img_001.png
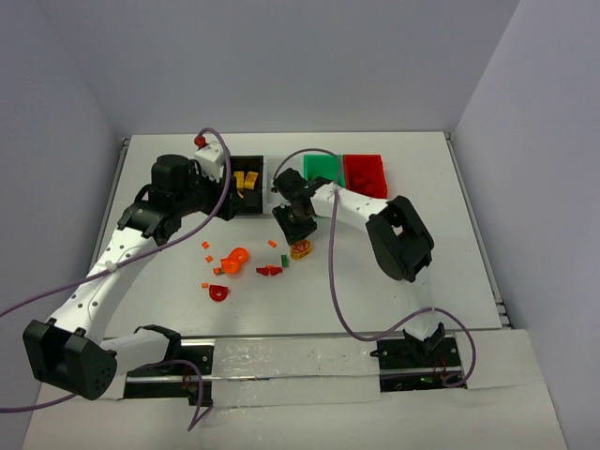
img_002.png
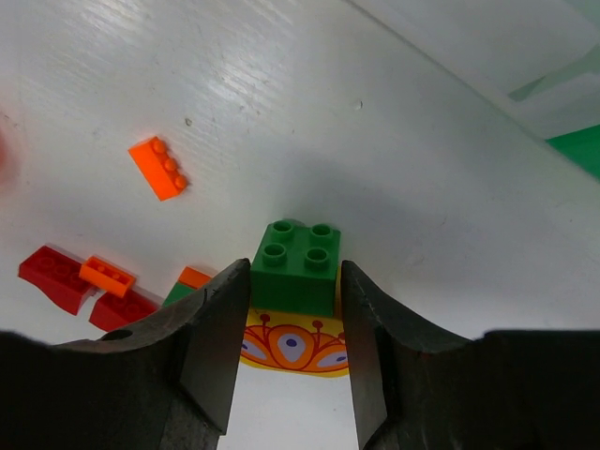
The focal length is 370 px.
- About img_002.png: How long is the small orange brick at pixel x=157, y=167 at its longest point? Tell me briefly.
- close to 2.4cm
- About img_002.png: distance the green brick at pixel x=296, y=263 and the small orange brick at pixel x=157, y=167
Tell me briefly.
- Just about 6.6cm.
